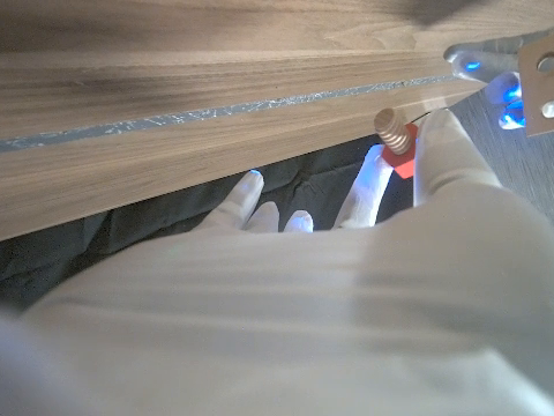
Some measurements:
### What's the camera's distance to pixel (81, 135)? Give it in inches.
Maybe 8.9 in.

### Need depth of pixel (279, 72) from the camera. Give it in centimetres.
Around 24.3 cm.

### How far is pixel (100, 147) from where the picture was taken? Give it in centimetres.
The camera is 25.4 cm from pixel (100, 147).

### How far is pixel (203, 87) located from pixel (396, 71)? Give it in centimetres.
Close to 27.4 cm.

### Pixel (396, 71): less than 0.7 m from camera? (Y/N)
Y

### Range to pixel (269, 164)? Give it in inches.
It's about 23.1 in away.

